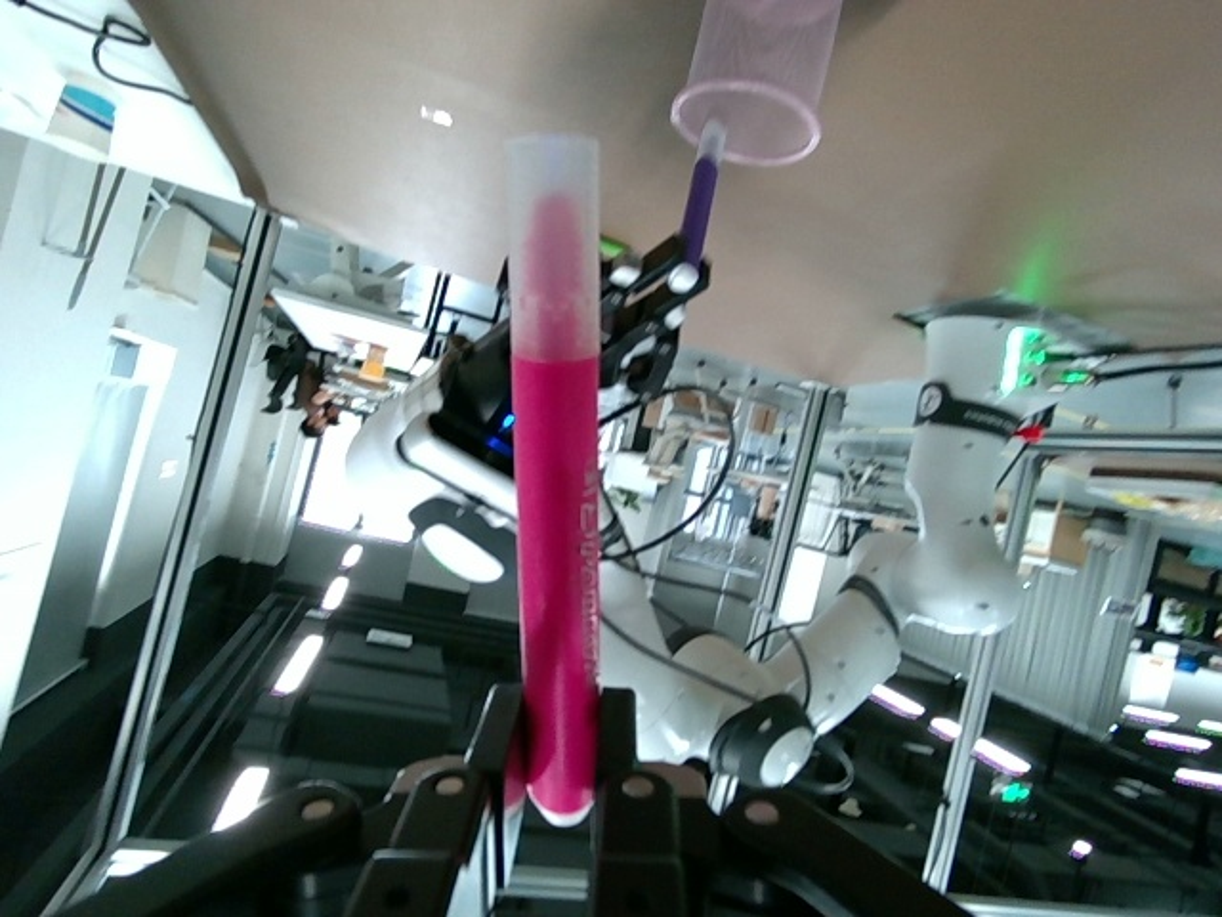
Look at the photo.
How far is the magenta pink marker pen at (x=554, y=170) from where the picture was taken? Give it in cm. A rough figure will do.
~12 centimeters.
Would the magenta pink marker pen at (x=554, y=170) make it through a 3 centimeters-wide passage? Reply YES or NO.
YES.
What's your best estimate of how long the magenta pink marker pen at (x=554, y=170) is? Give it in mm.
~128 millimeters.
